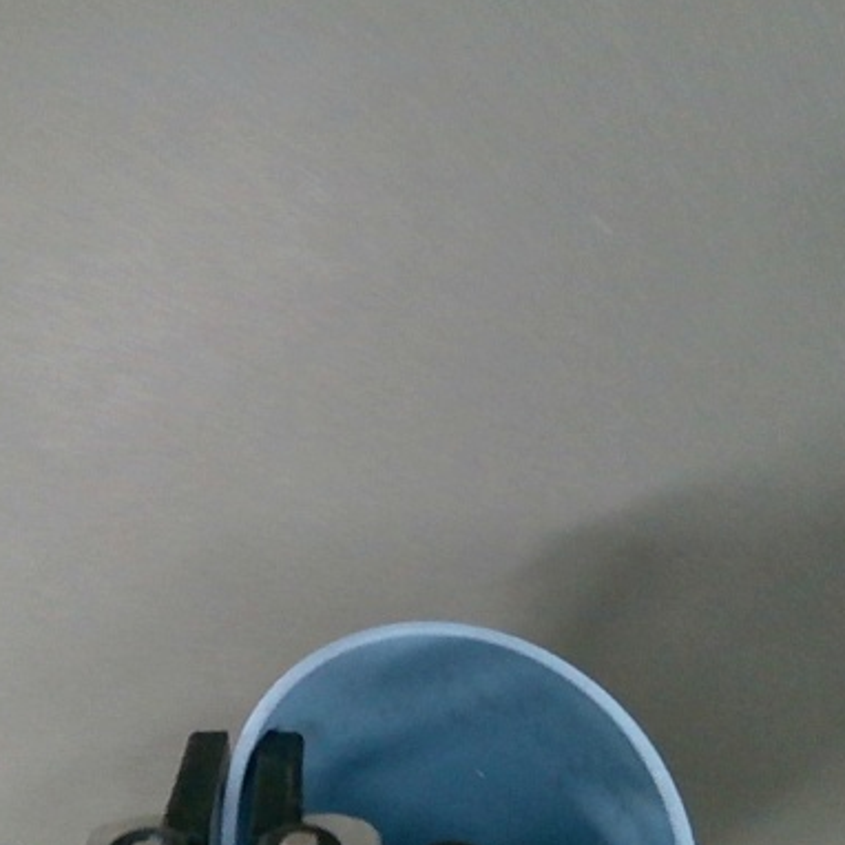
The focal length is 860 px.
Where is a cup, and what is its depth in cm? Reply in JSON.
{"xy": [472, 764], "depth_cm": 18.3}
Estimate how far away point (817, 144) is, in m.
0.18
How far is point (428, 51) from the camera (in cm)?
19.9
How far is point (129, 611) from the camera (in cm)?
28.0
